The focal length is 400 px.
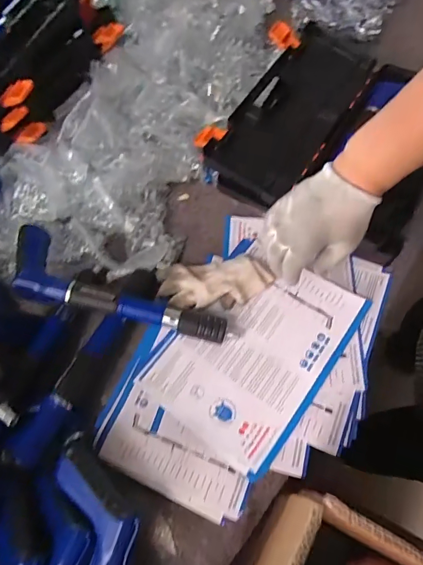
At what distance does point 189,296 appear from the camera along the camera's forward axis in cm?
52.7

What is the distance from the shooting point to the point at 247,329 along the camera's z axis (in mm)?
527

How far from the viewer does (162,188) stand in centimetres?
64.0

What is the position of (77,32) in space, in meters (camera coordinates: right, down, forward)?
(-0.259, -0.480, 0.762)

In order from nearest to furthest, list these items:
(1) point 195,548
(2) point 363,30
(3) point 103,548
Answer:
(3) point 103,548, (1) point 195,548, (2) point 363,30

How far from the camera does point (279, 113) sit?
62.2 centimetres

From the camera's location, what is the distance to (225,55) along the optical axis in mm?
732

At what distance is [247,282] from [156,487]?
0.887 ft

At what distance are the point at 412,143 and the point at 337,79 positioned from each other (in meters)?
0.391

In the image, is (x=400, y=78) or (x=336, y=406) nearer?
(x=336, y=406)

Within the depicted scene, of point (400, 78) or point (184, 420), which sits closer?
point (184, 420)

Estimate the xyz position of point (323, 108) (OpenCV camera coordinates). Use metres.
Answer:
(0.183, -0.285, 0.647)

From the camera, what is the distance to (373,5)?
0.761 meters

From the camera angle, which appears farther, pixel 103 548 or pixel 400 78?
pixel 400 78

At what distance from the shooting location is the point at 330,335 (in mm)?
514

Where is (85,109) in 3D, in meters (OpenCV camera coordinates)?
(-0.188, -0.259, 0.592)

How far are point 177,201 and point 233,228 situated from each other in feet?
0.364

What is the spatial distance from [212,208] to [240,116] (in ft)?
0.483

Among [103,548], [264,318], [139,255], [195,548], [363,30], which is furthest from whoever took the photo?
[363,30]

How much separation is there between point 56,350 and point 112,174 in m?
0.276

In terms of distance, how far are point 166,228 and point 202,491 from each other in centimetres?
37.3

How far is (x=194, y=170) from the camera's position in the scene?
0.626 meters

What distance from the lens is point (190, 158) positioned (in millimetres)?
626
